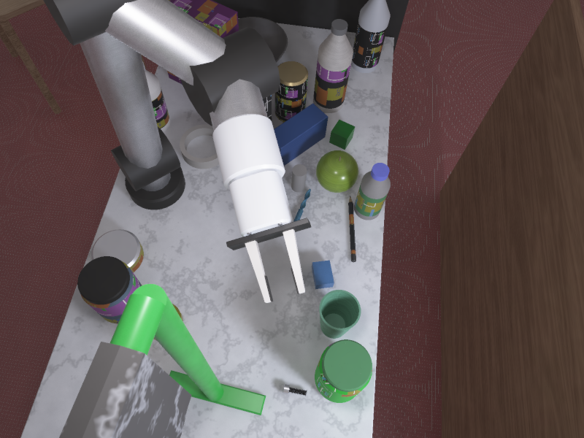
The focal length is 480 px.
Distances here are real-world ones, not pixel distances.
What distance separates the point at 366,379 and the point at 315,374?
113 millimetres

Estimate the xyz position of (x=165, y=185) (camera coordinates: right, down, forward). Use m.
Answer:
(-0.241, -0.064, 0.910)

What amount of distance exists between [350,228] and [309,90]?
359 mm

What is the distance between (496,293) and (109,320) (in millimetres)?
852

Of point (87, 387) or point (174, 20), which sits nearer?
point (87, 387)

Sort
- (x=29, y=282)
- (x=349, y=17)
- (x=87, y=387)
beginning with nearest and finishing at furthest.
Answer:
(x=87, y=387) < (x=349, y=17) < (x=29, y=282)

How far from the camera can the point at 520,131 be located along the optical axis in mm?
1119

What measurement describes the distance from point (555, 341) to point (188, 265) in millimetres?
669

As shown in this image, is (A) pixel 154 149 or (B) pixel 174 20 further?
(A) pixel 154 149

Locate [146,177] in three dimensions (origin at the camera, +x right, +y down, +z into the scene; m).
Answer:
(-0.255, -0.074, 0.840)

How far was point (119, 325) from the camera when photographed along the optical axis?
339 millimetres

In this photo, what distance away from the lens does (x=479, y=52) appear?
209.8 centimetres

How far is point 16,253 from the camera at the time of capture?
1587 millimetres

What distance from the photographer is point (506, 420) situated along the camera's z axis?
992mm

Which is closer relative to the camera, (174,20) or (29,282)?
(174,20)

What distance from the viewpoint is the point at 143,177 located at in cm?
83.7

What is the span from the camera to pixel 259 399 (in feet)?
2.498

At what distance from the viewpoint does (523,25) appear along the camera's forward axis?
2.189 metres

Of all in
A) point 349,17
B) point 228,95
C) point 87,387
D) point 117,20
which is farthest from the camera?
point 349,17

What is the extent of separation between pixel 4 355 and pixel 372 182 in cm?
126.0

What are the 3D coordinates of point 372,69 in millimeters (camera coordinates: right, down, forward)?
(187, -346, 1110)

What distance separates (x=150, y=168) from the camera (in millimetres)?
835

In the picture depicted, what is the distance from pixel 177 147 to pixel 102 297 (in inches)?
15.16
